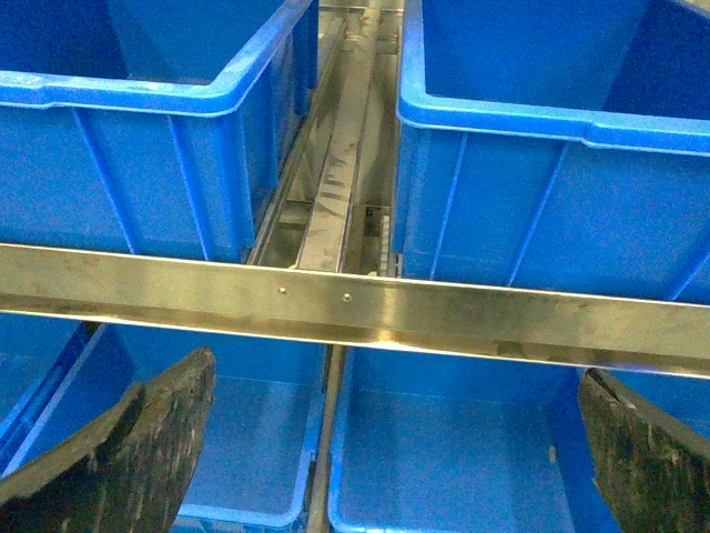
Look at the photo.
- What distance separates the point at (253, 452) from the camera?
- Roughly 31.4 in.
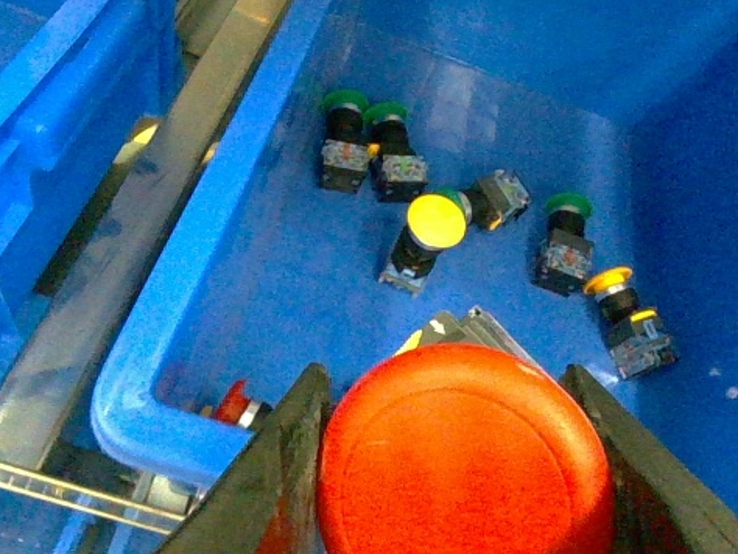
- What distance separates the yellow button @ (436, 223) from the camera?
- Roughly 15.9 in.
